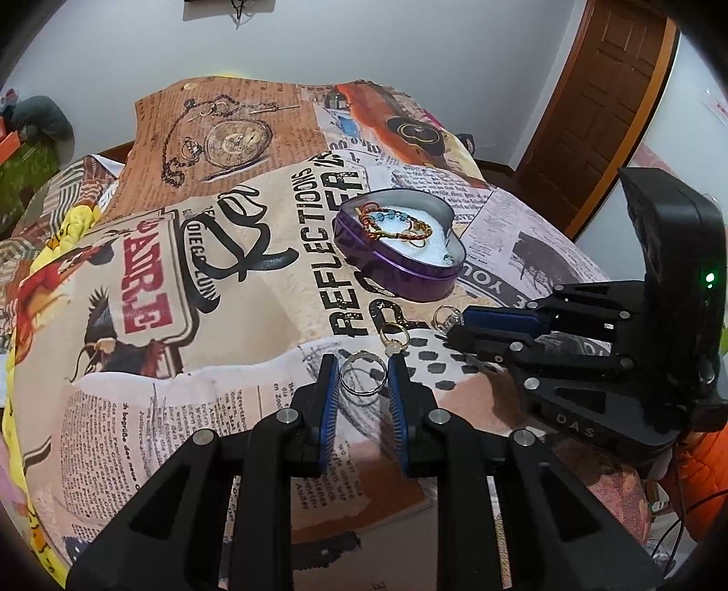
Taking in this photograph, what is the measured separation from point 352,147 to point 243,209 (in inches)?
10.05

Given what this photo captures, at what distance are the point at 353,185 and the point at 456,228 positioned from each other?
0.113 metres

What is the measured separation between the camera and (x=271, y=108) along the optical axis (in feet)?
1.500

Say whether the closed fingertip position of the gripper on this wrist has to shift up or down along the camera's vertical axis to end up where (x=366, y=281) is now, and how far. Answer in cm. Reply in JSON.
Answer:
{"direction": "up", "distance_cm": 4.3}

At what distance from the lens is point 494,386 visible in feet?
0.484

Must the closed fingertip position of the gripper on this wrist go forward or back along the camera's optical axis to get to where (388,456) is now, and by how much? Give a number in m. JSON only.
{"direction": "back", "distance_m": 0.019}

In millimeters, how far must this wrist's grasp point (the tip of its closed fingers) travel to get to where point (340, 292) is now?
62

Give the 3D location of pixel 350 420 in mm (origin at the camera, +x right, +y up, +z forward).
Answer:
(-7, -60, 122)

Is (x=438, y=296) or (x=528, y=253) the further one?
(x=528, y=253)

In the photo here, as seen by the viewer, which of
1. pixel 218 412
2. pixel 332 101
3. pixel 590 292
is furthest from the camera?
pixel 332 101

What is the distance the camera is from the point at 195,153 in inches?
14.99

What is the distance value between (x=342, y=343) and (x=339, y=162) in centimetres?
25.8

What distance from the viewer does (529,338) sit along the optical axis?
13.2 cm

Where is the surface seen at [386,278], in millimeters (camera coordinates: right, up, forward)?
(16, 10, 197)

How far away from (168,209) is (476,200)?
1.411 feet

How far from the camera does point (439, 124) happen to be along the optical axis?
666mm

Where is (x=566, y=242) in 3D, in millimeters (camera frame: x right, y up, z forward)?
(270, 67, 300)

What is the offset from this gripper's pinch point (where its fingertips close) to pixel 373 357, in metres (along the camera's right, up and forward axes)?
(0.005, -0.001, 0.023)

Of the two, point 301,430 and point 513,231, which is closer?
point 301,430

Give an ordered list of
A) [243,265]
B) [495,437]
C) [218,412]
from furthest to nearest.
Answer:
[243,265] > [218,412] > [495,437]

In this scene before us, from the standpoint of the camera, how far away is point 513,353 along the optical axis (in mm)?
127

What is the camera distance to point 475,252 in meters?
0.249

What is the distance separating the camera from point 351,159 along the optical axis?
379mm

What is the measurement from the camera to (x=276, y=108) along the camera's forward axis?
1.510ft

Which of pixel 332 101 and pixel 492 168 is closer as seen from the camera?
pixel 332 101

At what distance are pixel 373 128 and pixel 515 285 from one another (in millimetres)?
528

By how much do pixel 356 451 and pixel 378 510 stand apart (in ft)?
0.099
